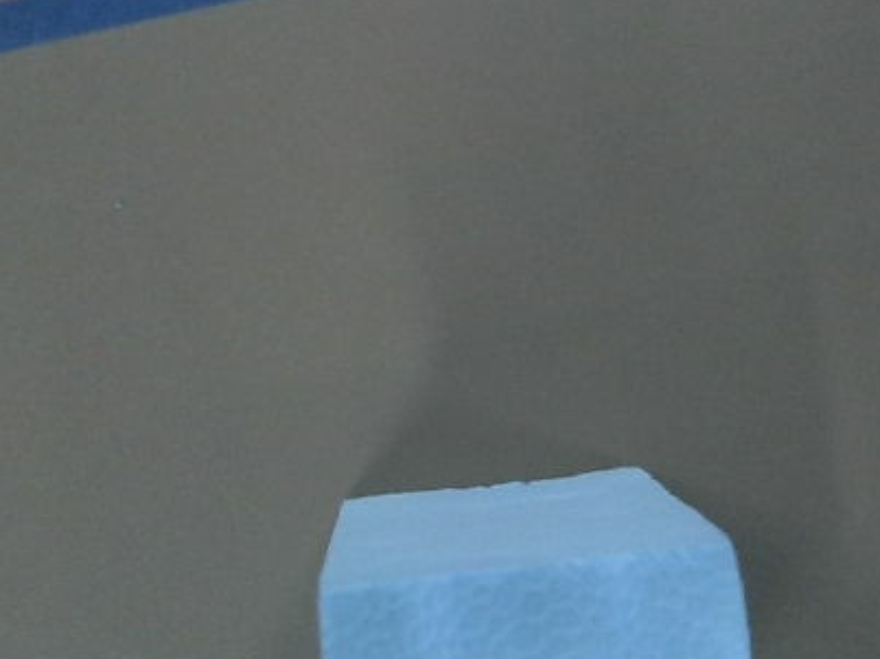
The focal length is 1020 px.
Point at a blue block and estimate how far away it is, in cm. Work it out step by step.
Location: (535, 642)
Endpoints: (320, 631), (749, 631)
Span in the image = 749 - 320 = 429 px
Actual span ≈ 6.0 cm
Depth = focal length · actual span / span in the image = 1020 · 6.0 / 429 = 14.3 cm
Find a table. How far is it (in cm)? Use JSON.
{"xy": [449, 182], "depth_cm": 20.5}
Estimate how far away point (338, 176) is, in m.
0.202
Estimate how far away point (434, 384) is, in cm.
20.3
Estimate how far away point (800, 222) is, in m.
0.212
